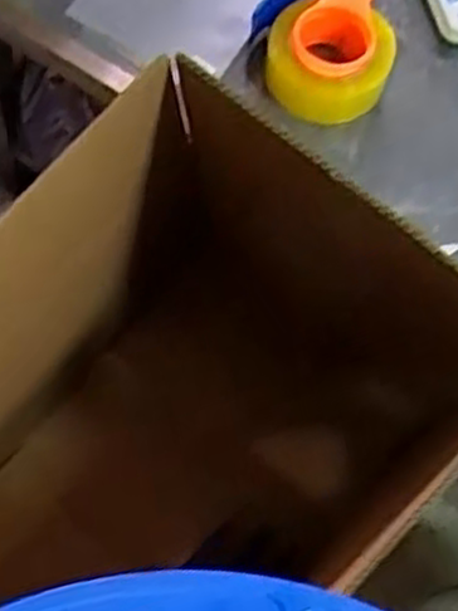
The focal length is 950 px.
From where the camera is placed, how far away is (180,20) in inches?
38.63

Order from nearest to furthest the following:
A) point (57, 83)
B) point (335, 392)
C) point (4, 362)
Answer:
point (4, 362) < point (57, 83) < point (335, 392)

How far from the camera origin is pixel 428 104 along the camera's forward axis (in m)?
0.961

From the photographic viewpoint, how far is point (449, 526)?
126.6 cm

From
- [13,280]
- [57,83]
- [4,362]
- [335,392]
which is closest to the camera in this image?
[13,280]

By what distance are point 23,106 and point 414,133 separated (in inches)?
19.19

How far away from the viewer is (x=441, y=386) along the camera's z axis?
44.86 inches

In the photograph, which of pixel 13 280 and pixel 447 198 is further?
pixel 447 198

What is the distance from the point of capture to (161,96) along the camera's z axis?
2.513 feet

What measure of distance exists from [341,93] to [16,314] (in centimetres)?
38.0

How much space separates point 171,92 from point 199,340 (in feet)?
1.547

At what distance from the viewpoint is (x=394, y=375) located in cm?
116.2

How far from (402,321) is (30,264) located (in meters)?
0.491

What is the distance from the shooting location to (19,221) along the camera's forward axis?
2.439 feet

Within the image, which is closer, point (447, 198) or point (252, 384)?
point (447, 198)

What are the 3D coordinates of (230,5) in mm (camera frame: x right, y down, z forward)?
(1, -312, 999)

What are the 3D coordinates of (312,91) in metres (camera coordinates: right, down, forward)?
(0.080, -0.208, 0.938)

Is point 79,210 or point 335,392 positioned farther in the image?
point 335,392

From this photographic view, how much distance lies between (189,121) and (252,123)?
0.176 ft

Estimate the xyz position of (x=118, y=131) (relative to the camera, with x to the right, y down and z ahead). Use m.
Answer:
(-0.091, -0.144, 0.781)

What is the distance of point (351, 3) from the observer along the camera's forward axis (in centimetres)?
93.1

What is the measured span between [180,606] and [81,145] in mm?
492

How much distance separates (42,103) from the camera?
112.7 centimetres
